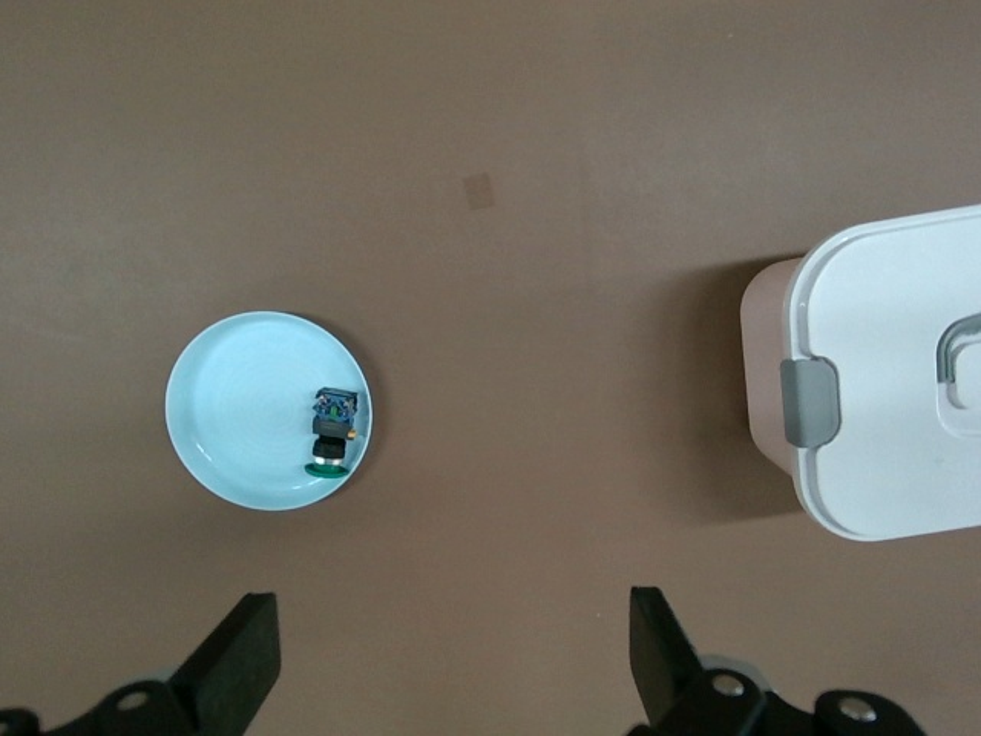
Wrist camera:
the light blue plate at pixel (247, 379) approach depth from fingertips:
38.9 cm
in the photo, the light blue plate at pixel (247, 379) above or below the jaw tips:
above
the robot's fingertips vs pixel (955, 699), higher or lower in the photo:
higher
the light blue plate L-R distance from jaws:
left: 22.1 cm
